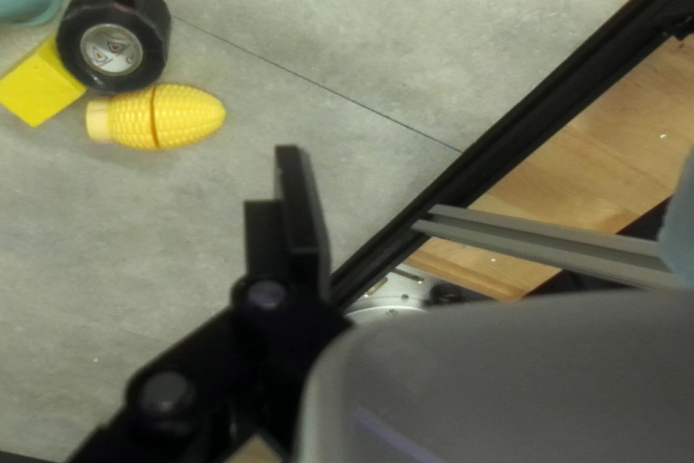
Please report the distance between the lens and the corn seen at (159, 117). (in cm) 36.7 centimeters
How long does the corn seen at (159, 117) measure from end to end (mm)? 80 millimeters
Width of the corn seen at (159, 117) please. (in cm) 3.6 centimeters
